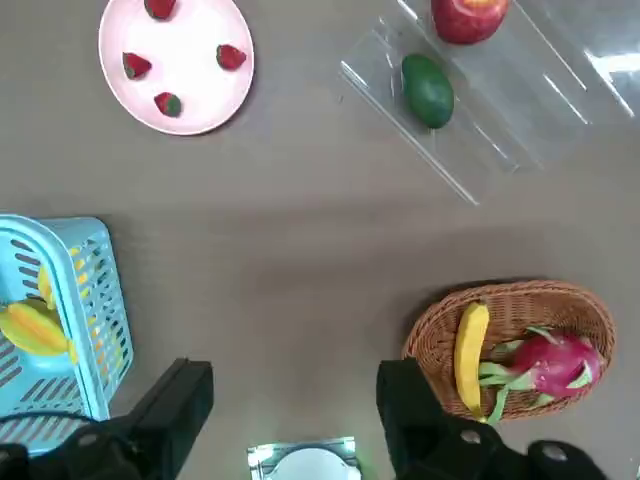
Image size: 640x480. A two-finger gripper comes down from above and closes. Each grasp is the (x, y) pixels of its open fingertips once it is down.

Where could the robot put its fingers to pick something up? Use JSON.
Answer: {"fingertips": [[399, 106], [450, 76]]}

